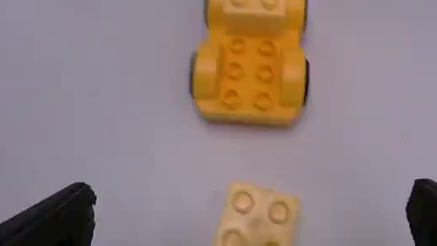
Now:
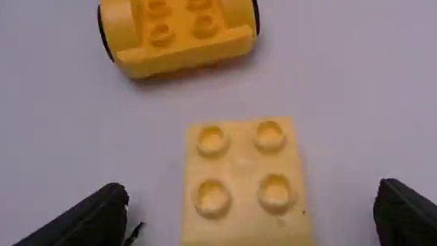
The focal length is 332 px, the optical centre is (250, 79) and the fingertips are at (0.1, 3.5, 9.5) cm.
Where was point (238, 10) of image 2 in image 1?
[290, 98]
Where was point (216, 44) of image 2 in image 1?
[268, 116]
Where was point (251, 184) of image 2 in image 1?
[258, 242]
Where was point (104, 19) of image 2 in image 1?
[195, 69]
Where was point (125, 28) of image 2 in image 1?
[207, 82]
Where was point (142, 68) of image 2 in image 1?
[213, 116]
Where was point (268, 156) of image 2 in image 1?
[274, 226]
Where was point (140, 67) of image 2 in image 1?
[212, 115]
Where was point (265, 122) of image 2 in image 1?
[279, 200]
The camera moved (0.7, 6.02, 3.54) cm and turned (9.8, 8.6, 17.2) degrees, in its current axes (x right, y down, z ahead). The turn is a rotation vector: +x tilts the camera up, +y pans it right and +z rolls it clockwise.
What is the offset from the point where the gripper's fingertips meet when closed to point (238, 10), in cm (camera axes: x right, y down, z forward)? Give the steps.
Match in image 1: (290, 98)
Lens distortion: small
With the camera's turn undone = (290, 98) rotated by (-9.8, -8.6, -17.2) degrees = (253, 149)
Parallax in y = 149 - 10 = 139 px
Pixels from centre = 149 - 79 = 70 px
Depth = (focal length * move down - pixels from centre * move ahead) / parallax = (332 * 6.02 - 70 * 3.54) / 139 = (1998.64 - 247.8) / 139 = 1750.84 / 139 = 12.6 cm
Right of the camera = (x - centre x) * depth / focal length = (238 - 250) * 12.6 / 332 = -0.5 cm
Down from the camera = (y - centre y) * depth / focal length = (10 - 79) * 12.6 / 332 = -2.6 cm
Offset = (right, down, depth) - fingertips = (-0.5, -2.6, 12.6) - (0.1, 3.5, 9.5) = (-0.6, -6.1, 3.1) cm
Between the fingers? no
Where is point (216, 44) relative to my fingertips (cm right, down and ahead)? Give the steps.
Match in image 1: (268, 116)
Lens distortion: small
With the camera's turn undone = (268, 116) rotated by (-9.8, -8.6, -17.2) degrees = (238, 175)
Parallax in y = 175 - 44 = 131 px
Pixels from centre = 175 - 79 = 96 px
Depth = (focal length * move down - pixels from centre * move ahead) / parallax = (332 * 6.02 - 96 * 3.54) / 131 = (1998.64 - 339.84) / 131 = 1658.8 / 131 = 12.7 cm
Right of the camera = (x - centre x) * depth / focal length = (216 - 250) * 12.7 / 332 = -1.3 cm
Down from the camera = (y - centre y) * depth / focal length = (44 - 79) * 12.7 / 332 = -1.3 cm
Offset = (right, down, depth) - fingertips = (-1.3, -1.3, 12.7) - (0.1, 3.5, 9.5) = (-1.4, -4.8, 3.2) cm
Between the fingers? no
